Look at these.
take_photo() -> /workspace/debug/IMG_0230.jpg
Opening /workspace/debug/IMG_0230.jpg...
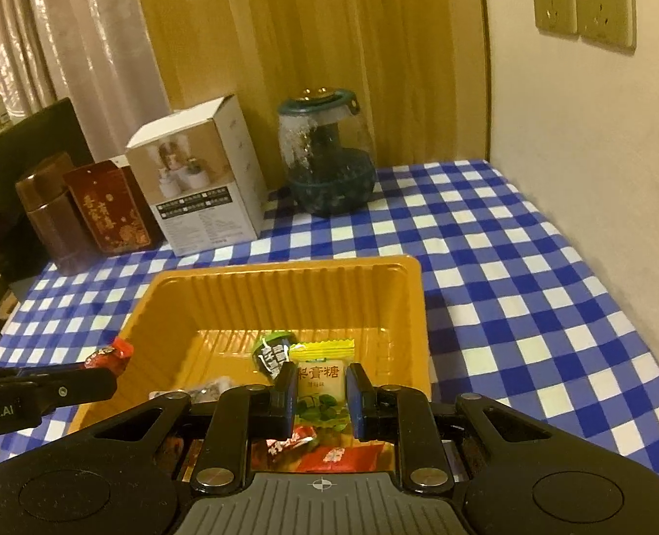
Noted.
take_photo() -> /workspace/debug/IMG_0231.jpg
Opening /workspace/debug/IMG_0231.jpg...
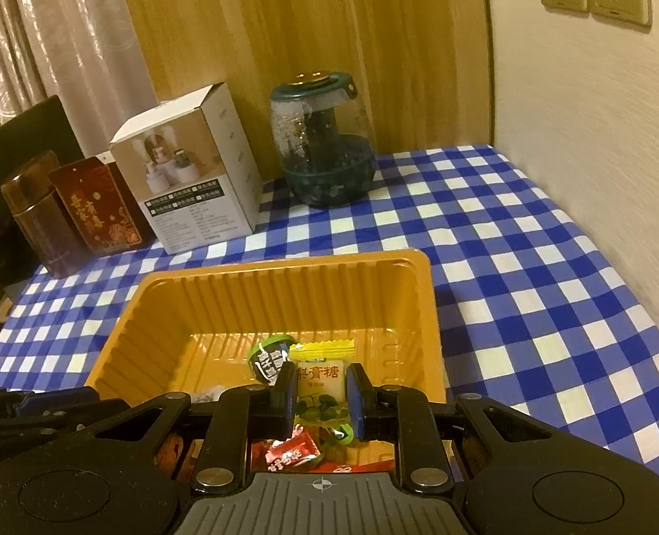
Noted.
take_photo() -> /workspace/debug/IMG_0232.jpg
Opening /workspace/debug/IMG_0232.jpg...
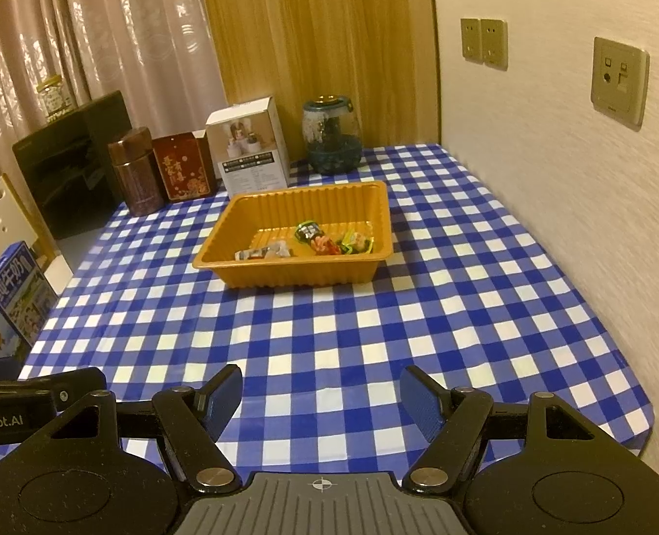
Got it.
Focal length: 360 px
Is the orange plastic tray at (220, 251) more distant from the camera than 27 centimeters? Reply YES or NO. YES.
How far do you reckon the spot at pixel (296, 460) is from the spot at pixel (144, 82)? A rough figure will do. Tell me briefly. Just about 172 centimeters.
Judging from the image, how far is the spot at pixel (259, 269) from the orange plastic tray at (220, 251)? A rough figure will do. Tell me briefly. About 10 centimeters.
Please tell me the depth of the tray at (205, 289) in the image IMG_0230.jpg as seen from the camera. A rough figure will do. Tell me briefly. Close to 35 centimeters.
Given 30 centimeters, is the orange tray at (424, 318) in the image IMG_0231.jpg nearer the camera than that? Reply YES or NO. YES.
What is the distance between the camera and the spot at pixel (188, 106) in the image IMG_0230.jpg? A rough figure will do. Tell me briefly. About 49 centimeters.
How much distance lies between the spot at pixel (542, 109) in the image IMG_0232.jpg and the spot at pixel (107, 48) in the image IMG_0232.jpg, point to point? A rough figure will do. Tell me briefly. 177 centimeters or so.
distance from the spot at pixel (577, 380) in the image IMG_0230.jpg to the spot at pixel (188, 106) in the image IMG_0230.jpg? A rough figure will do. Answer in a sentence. It's about 60 centimeters.
